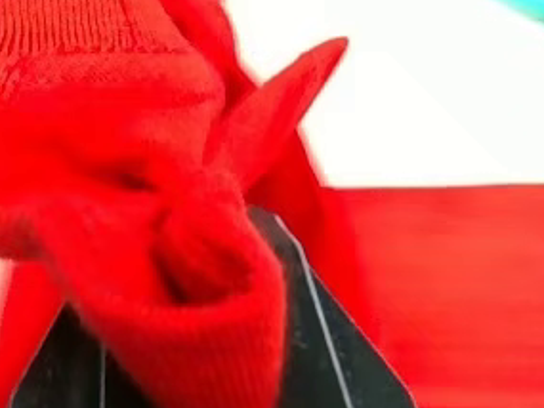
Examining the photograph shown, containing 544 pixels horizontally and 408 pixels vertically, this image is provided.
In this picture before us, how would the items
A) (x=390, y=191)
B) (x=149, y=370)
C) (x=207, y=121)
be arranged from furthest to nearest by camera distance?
(x=390, y=191) > (x=207, y=121) > (x=149, y=370)

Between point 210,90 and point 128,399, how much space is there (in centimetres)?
4.3

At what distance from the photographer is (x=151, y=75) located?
85mm

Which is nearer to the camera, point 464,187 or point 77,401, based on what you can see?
point 77,401

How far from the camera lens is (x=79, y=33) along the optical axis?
89 millimetres

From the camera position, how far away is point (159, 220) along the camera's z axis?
0.225 feet

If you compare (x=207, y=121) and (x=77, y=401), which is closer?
(x=77, y=401)

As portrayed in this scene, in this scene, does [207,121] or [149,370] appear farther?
[207,121]

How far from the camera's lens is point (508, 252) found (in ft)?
1.026

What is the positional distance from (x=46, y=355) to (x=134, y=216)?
15 mm

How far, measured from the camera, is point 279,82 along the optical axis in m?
0.119

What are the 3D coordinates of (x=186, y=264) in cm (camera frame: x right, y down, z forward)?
(-0.8, 0.5, 6.6)

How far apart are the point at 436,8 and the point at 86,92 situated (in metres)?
0.407

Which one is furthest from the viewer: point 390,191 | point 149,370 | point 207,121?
point 390,191

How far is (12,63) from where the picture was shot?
0.268 ft

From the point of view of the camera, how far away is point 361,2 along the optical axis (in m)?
0.451

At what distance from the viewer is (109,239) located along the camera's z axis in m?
0.065

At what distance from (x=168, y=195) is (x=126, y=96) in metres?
0.017

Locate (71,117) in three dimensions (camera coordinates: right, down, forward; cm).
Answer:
(-2.1, -0.9, 7.7)

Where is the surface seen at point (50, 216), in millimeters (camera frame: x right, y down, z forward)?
(-20, 1, 64)

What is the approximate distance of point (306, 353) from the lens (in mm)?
68
